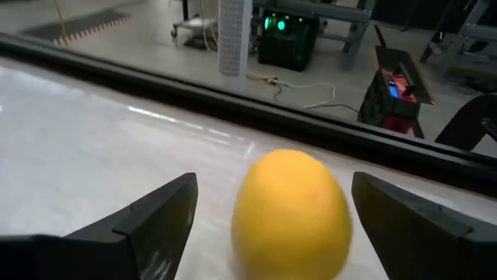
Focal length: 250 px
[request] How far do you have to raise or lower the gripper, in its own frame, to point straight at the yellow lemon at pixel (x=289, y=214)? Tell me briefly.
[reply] About 0.2 in down.
